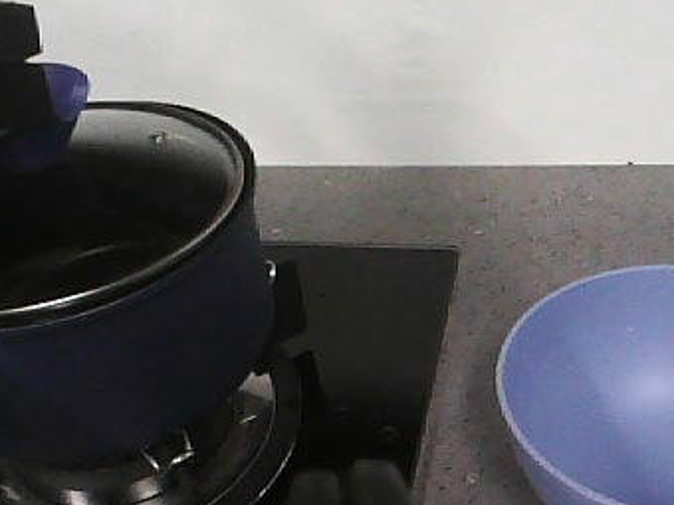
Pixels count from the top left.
which of the spot at pixel (421, 286) and the spot at pixel (115, 125) does the camera see from farther away
1. the spot at pixel (115, 125)
2. the spot at pixel (421, 286)
2
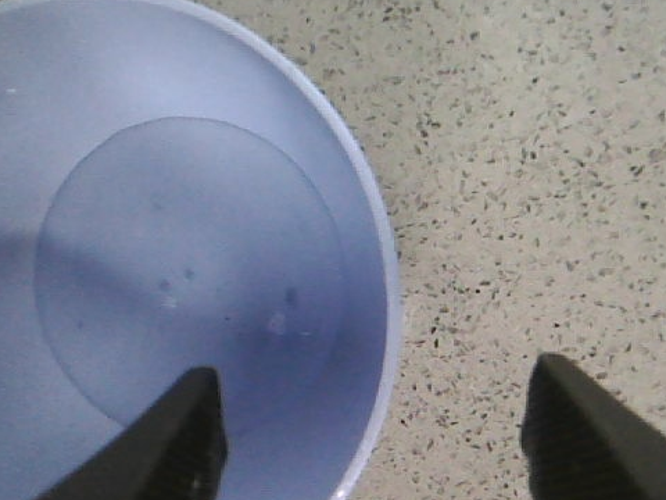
which of the spot at pixel (404, 328) and the spot at pixel (312, 90) does the camera see from farther away
1. the spot at pixel (312, 90)
2. the spot at pixel (404, 328)
2
